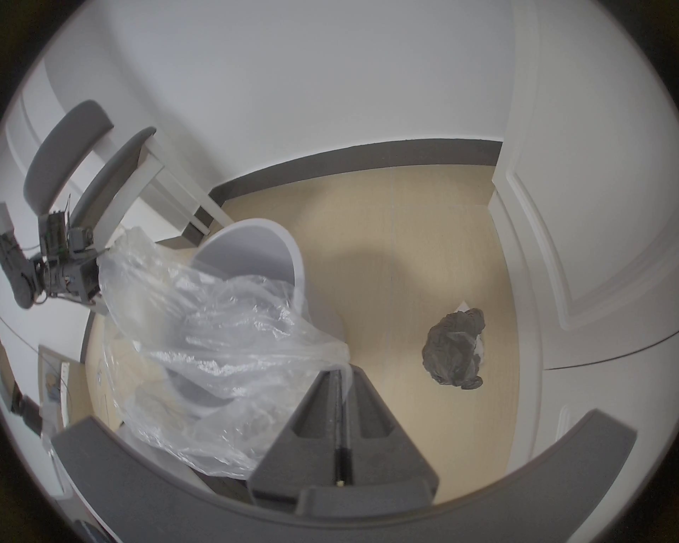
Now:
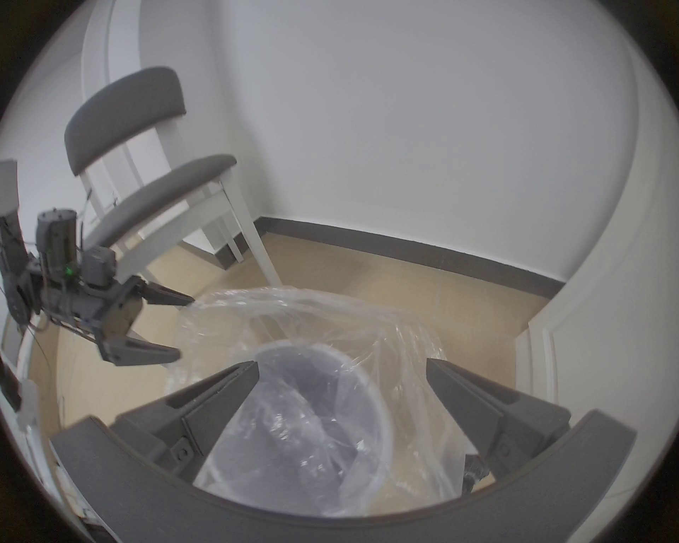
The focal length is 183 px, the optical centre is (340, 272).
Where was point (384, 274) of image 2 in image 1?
[336, 188]
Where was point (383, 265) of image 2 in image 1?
[334, 181]
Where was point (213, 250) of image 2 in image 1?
[180, 232]
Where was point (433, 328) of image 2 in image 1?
[394, 217]
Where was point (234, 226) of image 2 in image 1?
[190, 201]
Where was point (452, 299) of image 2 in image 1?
[408, 187]
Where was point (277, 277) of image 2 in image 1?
[228, 219]
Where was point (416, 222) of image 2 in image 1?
[346, 127]
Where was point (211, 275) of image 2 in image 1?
[187, 257]
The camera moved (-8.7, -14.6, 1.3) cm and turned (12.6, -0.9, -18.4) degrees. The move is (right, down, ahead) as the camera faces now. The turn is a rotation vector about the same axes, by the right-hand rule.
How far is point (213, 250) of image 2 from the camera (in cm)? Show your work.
Match in image 1: (180, 232)
Lens distortion: too large to triangulate
Depth ≈ 65.1 cm
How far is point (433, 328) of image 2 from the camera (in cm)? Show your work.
Match in image 1: (394, 217)
Lens distortion: too large to triangulate
Depth ≈ 46.0 cm
